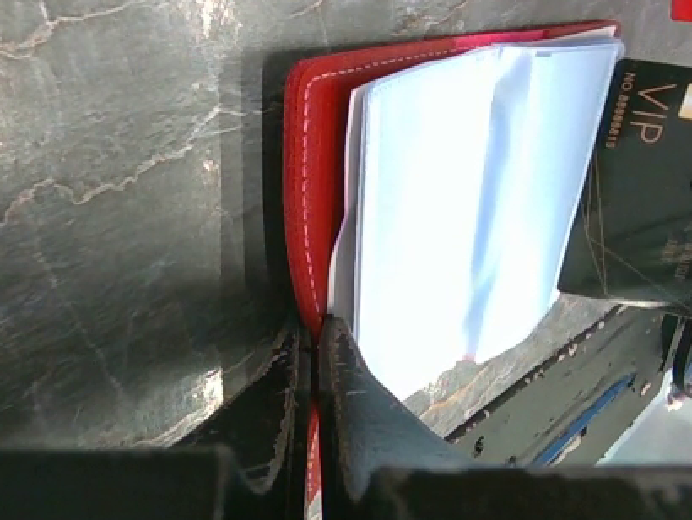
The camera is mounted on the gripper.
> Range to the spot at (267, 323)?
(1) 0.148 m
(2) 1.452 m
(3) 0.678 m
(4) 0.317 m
(1) 0.148 m
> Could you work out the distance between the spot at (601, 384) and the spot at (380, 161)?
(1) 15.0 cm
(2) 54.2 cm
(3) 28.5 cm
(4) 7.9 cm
(3) 28.5 cm
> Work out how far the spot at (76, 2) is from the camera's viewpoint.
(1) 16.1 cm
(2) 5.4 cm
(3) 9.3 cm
(3) 9.3 cm
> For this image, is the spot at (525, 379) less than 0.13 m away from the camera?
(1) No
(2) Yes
(1) No
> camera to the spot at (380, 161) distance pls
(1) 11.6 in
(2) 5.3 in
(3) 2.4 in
(2) 5.3 in
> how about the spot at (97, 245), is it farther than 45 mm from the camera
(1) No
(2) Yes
(2) Yes
